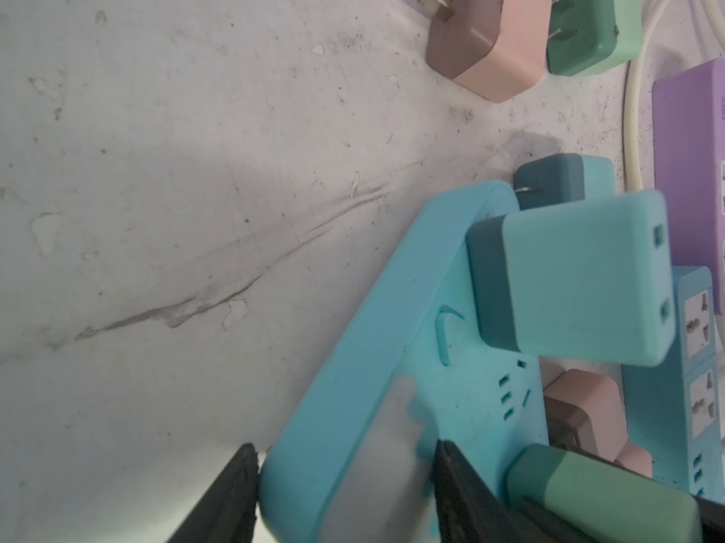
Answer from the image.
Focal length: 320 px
The teal power strip seen at (671, 393) lies ahead of the gripper tips, along the gripper axis, by 3.4 inches.
Relative to the jaws, the side-to-side position of the plug seen at (487, 44) is 2.2 inches right.
To line up with the teal power strip seen at (671, 393), the gripper must shift right.
To face the plug seen at (487, 44) head-on, the arm should shift in its camera frame up.
